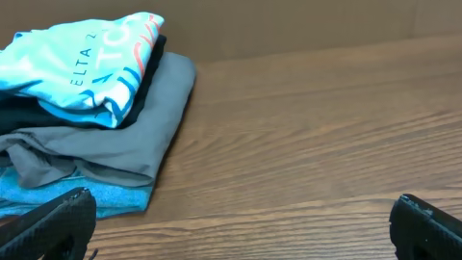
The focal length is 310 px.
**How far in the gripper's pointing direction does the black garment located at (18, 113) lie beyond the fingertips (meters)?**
0.207 m more.

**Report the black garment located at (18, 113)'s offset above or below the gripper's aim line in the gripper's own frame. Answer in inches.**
Move 3.4 in down.

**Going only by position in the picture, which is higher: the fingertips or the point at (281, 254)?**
In the picture, the fingertips appear higher than the point at (281, 254).

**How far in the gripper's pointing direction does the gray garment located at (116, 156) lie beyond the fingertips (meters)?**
0.180 m more.

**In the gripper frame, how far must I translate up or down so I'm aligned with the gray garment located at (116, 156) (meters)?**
You'd move 0.119 m down.

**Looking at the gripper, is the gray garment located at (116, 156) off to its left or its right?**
That's left.

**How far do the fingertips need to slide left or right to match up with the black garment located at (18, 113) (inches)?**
Roughly 9.2 in left.

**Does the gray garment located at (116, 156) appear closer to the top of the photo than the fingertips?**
Yes.

